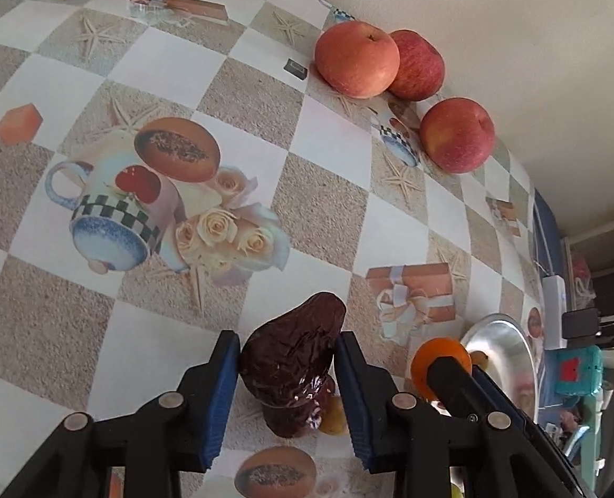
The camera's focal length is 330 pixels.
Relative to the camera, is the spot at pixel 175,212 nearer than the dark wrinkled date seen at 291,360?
No
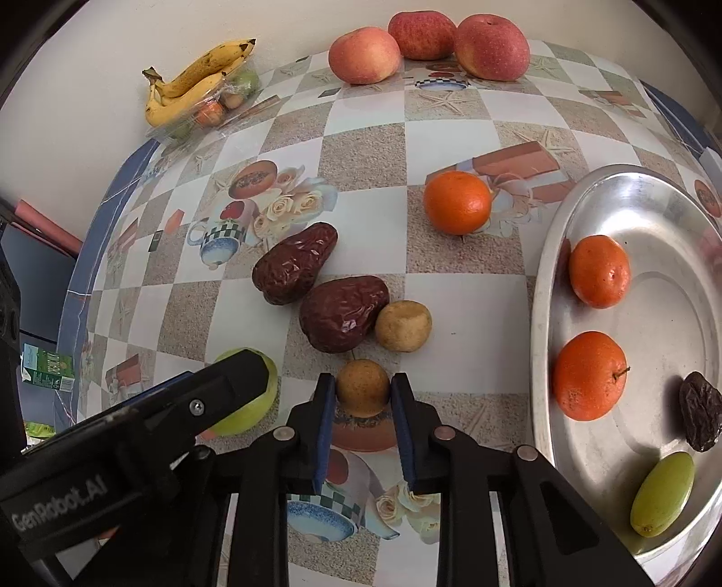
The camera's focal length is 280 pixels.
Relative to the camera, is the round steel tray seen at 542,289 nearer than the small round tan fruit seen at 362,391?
Yes
